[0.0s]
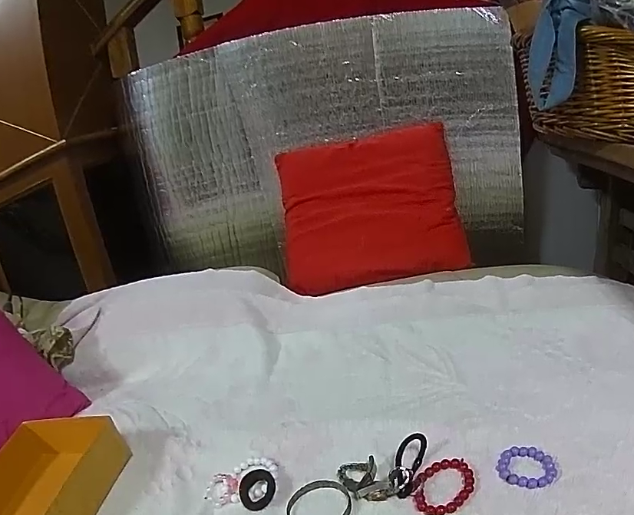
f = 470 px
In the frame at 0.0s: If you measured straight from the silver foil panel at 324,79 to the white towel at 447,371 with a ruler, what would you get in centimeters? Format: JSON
{"result_cm": 83.4}

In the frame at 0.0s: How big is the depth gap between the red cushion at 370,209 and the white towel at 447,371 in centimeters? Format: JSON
{"result_cm": 48.7}

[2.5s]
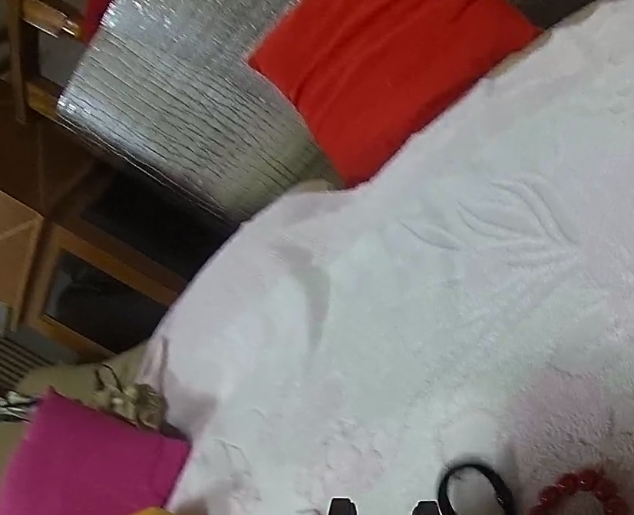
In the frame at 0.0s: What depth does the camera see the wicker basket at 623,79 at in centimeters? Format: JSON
{"result_cm": 65.5}

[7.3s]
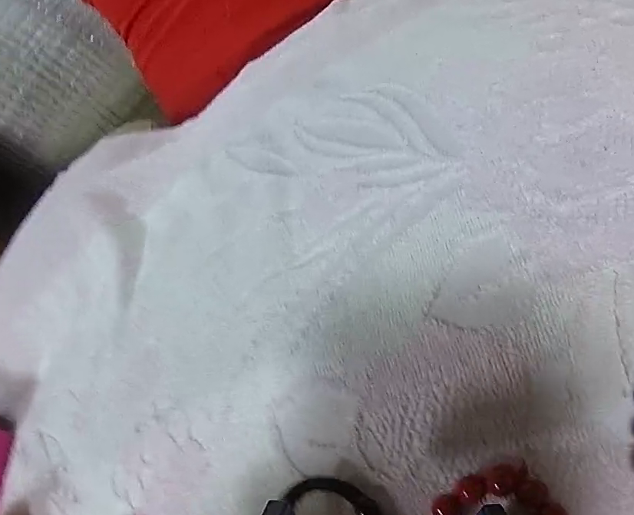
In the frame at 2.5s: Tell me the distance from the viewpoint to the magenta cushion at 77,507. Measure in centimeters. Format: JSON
{"result_cm": 59.5}

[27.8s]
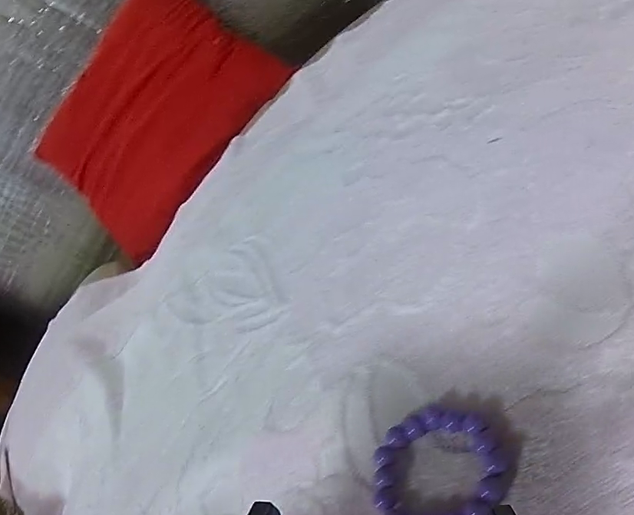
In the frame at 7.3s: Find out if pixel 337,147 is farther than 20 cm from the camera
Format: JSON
{"result": true}

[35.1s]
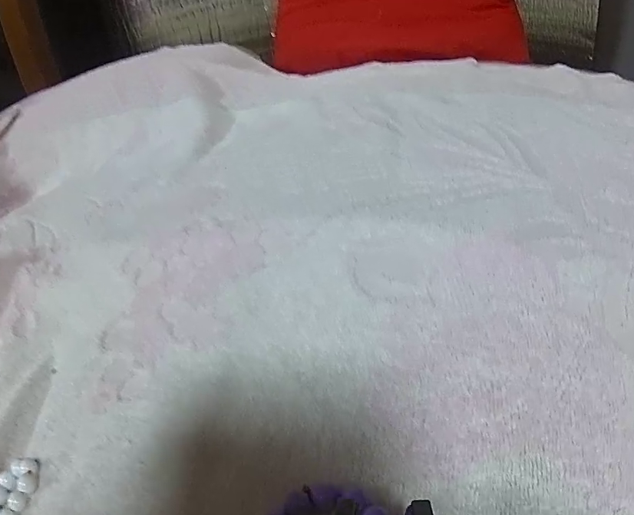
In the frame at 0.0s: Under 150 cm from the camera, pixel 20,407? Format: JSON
{"result": true}

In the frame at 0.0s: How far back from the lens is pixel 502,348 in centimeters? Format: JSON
{"result_cm": 59.6}

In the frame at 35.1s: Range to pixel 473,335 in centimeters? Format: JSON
{"result_cm": 18.3}

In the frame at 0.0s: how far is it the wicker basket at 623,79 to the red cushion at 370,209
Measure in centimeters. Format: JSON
{"result_cm": 60.3}

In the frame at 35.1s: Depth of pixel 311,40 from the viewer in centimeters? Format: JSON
{"result_cm": 71.0}

